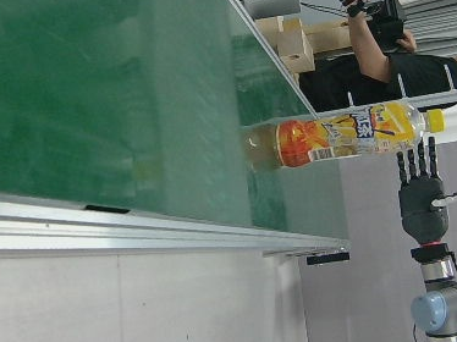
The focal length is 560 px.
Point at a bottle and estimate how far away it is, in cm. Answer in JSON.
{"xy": [389, 127], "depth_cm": 76.0}
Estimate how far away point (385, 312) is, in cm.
166.7
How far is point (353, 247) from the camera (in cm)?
173.1
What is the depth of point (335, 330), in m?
1.696
